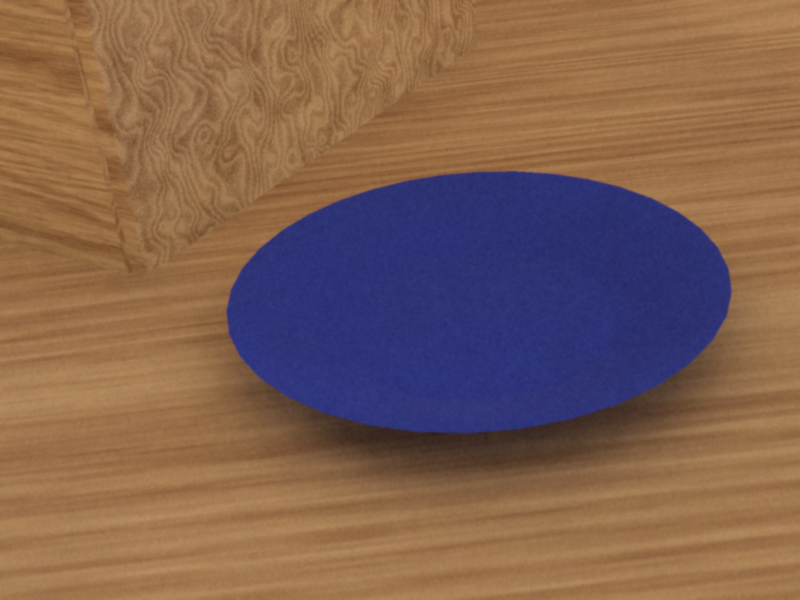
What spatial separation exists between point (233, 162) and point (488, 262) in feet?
0.477

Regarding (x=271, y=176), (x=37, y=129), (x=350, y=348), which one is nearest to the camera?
(x=350, y=348)

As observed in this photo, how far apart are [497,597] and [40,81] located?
30.4cm

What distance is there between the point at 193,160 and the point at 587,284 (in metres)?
0.195

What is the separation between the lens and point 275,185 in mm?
615

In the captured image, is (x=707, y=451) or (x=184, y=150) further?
(x=184, y=150)

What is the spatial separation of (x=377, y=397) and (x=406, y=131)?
10.33 inches

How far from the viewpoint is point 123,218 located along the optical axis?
53.4cm

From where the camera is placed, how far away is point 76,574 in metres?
0.379

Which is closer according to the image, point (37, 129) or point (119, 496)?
point (119, 496)

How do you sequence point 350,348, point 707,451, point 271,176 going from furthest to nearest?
point 271,176 > point 350,348 > point 707,451

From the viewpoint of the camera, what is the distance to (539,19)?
801mm

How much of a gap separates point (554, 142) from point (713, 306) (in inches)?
8.26

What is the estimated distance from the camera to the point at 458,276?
51.0 centimetres

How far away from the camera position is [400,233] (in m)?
0.534

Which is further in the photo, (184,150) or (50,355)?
(184,150)

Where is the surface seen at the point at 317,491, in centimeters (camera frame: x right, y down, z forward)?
(-2.8, 6.5, 40.3)

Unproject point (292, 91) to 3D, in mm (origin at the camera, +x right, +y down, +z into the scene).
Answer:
(-55, -107, 610)

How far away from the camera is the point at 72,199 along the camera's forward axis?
1.776 ft

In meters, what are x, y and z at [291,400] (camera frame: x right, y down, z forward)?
(-0.041, 0.038, 0.450)

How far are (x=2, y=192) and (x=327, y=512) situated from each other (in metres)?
0.270

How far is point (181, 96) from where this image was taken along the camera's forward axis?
21.26 inches

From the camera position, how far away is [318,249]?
51.9 cm
